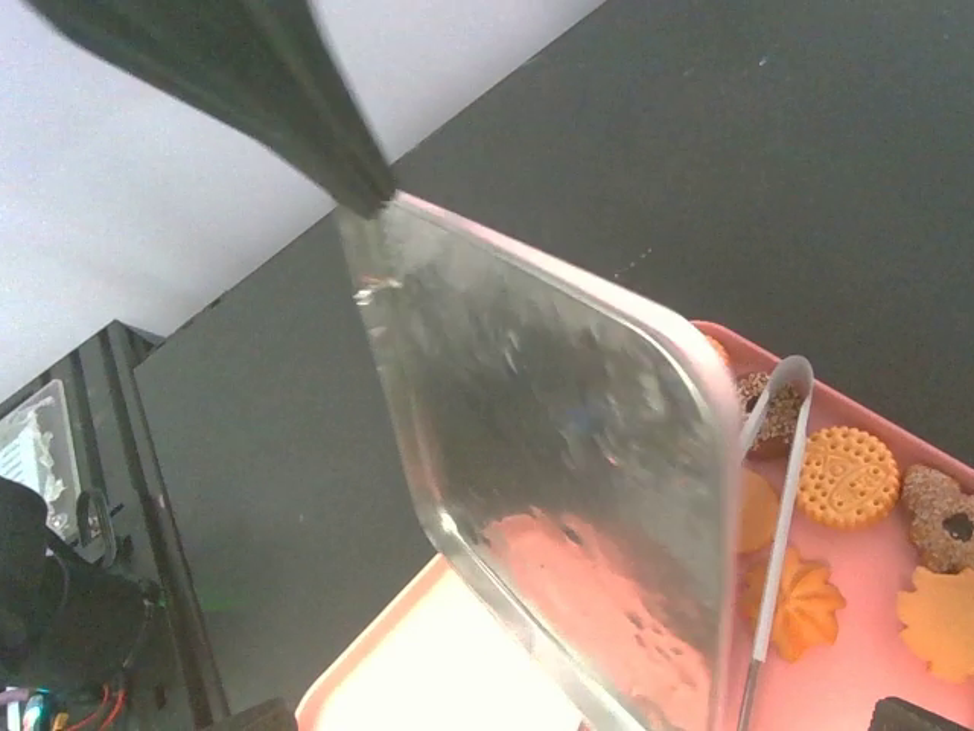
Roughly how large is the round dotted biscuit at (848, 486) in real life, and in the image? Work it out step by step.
Real span ≈ 4.6 cm
Endpoints: (841, 527), (860, 430)
Span in the image = √((860 − 841)² + (527 − 430)²) = 99 px
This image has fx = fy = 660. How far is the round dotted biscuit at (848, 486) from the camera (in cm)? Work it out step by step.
Distance = focal length × real span / span in the image = 660 × 4.6 / 99 = 30.7 cm
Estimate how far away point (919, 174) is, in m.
0.379
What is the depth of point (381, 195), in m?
0.156
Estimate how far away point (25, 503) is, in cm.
31.8
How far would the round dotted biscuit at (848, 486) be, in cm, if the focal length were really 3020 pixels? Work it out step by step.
Distance = focal length × real span / span in the image = 3020 × 4.6 / 99 = 140.3 cm
